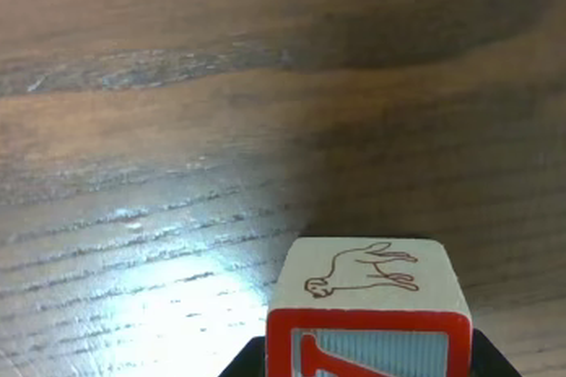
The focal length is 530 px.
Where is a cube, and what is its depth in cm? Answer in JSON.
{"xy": [368, 324], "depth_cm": 7.3}
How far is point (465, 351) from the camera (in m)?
0.074
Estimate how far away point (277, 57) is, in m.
0.098
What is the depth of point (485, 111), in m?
0.100
